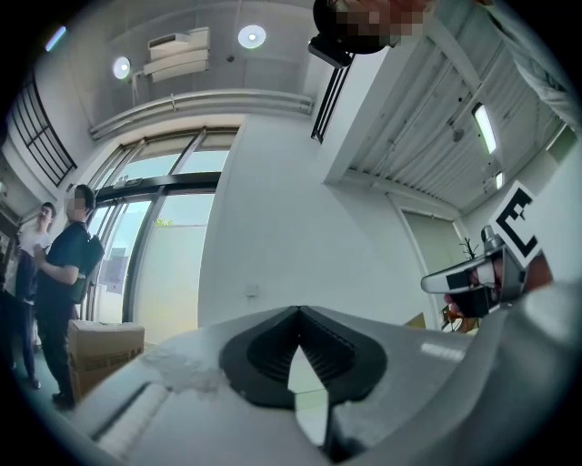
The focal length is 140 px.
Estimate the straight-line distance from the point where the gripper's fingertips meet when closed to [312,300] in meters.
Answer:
0.92

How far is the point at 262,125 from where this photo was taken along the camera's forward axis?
203.0 centimetres

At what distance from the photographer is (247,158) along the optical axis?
4.863 ft

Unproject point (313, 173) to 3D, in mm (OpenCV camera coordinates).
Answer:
(227, -780, 1590)

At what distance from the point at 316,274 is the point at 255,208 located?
76.6 centimetres

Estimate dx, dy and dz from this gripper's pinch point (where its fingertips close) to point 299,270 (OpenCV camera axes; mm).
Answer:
(28, 206, 897)

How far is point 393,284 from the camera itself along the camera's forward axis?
111.9cm

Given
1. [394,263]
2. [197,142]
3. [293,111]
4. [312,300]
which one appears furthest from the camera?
[293,111]

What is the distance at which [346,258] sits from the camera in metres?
1.14

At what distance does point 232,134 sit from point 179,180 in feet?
5.97

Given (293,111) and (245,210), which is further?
(293,111)

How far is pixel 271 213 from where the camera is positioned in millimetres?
1188

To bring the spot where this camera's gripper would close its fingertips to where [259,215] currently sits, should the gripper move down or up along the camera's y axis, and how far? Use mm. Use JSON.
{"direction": "up", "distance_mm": 237}

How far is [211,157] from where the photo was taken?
1913 mm

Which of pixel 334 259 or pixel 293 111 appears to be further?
pixel 293 111

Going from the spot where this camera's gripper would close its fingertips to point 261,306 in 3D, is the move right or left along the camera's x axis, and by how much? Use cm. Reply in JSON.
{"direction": "left", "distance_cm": 23.1}

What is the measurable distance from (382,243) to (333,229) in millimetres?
597

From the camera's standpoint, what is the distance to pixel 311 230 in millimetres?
1191

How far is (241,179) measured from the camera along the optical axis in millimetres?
1305

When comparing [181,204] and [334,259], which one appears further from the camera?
[181,204]

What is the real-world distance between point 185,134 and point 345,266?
401.1cm

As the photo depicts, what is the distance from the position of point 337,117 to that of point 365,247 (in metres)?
1.34

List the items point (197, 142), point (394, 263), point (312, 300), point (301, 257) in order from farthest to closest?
point (197, 142) > point (394, 263) > point (301, 257) > point (312, 300)

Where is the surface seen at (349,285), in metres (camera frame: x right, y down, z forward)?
(0.444, 0.398, 1.031)

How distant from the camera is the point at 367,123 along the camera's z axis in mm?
906

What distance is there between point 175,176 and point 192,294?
62.24 inches

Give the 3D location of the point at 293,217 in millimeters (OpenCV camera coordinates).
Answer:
(-15, -174, 1219)
